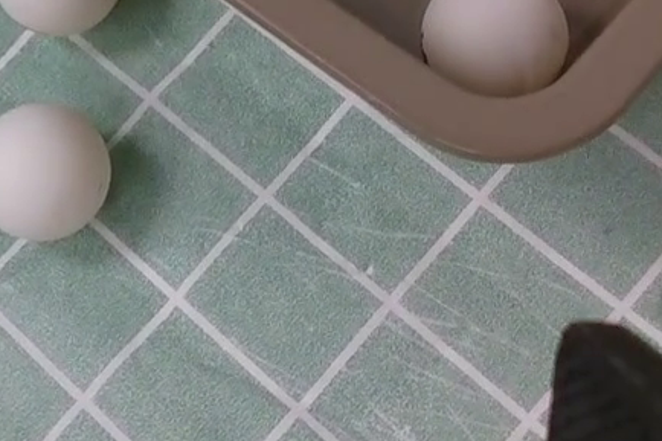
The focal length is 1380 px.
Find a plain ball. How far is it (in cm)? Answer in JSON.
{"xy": [38, 168], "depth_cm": 38.7}
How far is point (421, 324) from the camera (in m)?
0.39
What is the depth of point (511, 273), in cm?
38.5
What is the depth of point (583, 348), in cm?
10.9
